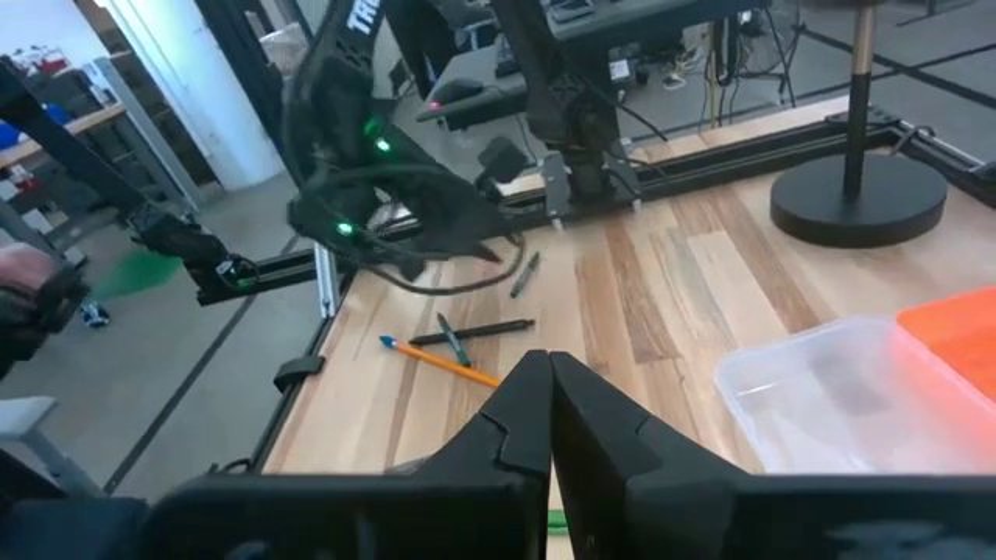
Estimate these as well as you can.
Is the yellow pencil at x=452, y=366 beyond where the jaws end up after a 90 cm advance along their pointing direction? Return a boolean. False
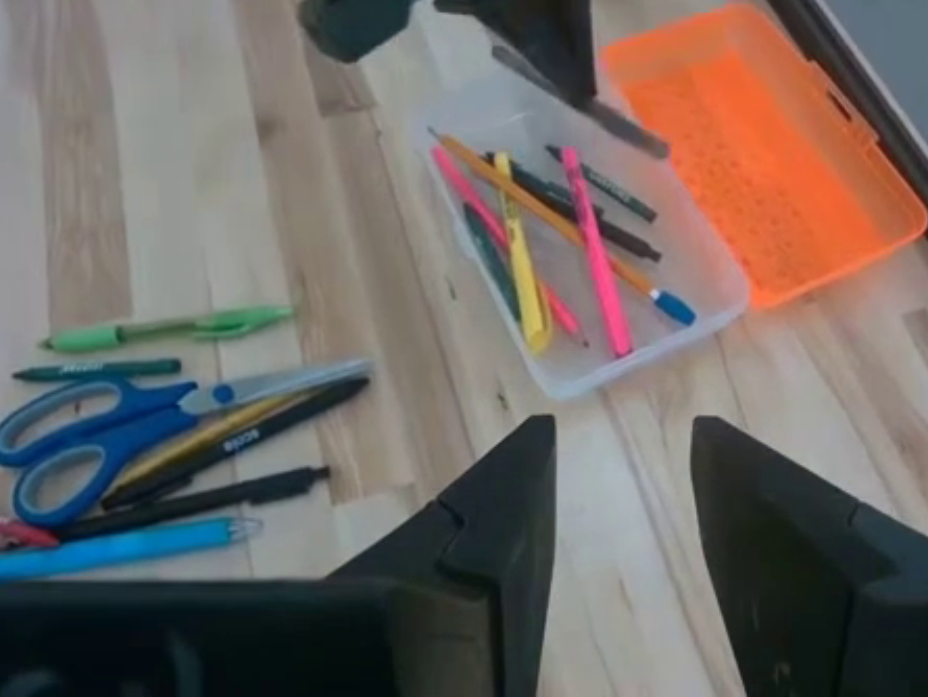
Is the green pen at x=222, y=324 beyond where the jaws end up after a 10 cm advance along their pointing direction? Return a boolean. True
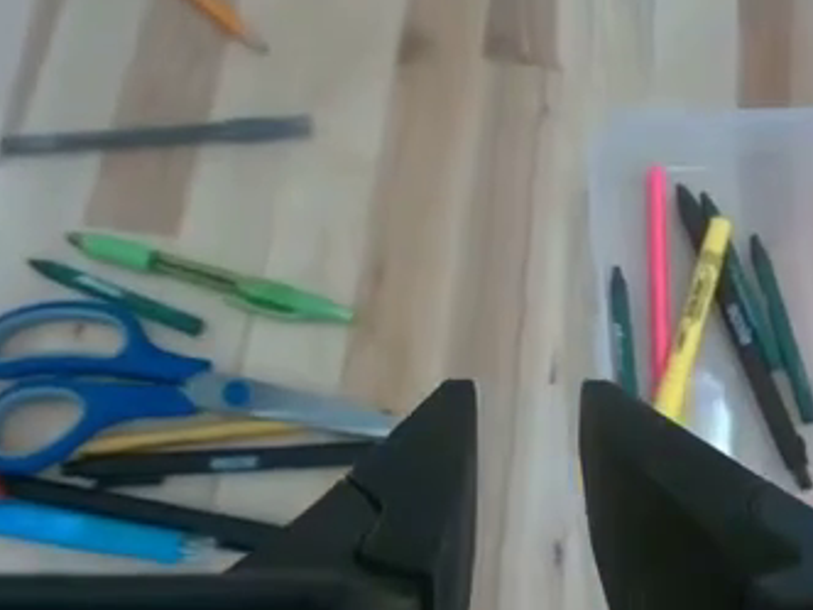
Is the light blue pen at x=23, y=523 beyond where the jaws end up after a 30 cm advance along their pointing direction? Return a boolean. False
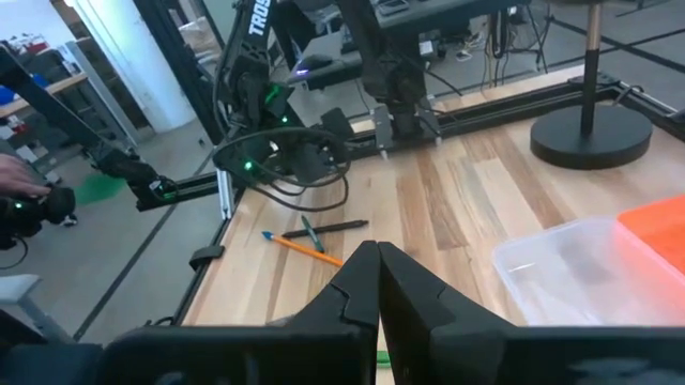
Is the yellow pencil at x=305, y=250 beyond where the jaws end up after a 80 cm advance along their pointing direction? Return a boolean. False
